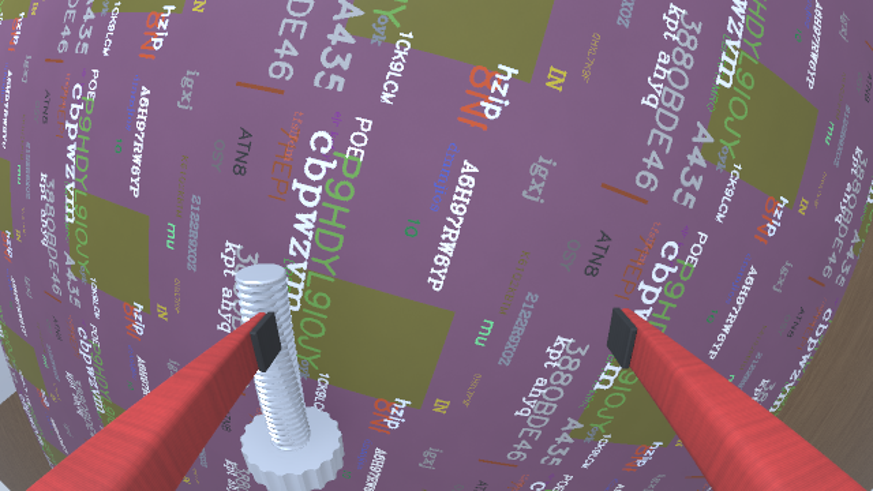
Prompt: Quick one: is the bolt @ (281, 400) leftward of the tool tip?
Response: Yes

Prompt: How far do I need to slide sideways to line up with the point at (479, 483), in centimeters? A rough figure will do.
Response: Right by 2 cm

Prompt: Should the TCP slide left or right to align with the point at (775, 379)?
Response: Right

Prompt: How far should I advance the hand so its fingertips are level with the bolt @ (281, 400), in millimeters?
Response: 11 mm

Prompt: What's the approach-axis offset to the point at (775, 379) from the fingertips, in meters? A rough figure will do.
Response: 0.04 m

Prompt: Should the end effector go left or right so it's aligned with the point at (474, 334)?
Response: Right

